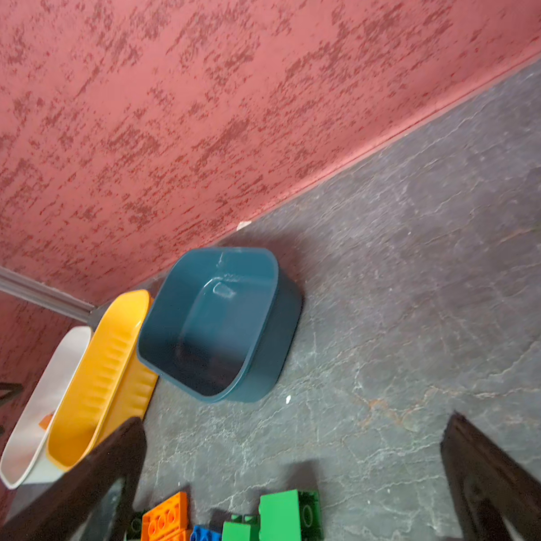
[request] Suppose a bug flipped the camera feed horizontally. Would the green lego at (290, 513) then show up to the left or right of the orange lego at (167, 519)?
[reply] Left.
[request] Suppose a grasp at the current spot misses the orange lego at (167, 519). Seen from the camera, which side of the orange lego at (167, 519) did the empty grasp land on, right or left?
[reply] Right.
